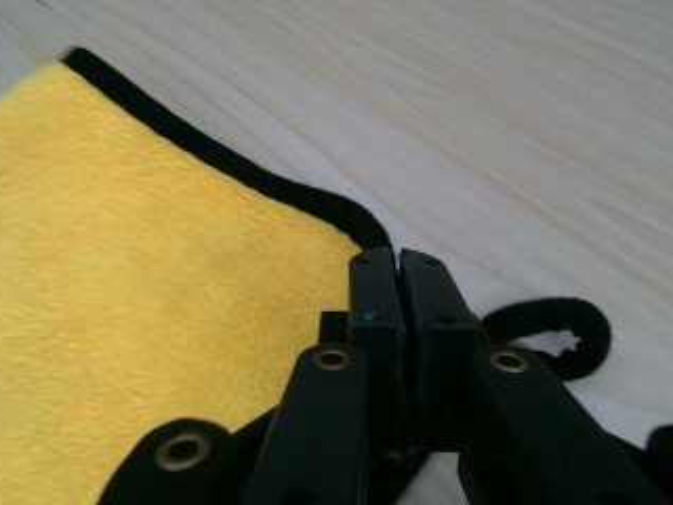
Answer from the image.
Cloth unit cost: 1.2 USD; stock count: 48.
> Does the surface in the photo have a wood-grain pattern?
Yes, the surface shows a wood-grain pattern.
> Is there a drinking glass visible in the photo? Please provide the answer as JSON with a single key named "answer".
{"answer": "no"}
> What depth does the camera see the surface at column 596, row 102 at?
Roughly 20.2 cm from the viewpoint.
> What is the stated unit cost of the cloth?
The stated unit cost of the cloth is 1.2 USD.
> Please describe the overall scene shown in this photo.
A yellow, plush-looking cloth with black edging lies on a pale surface with a wood-grain pattern. A black gripper extends from the bottom of the view, with its two jaws close together near the edge of the cloth. A black loop is visible to the right of the gripper.
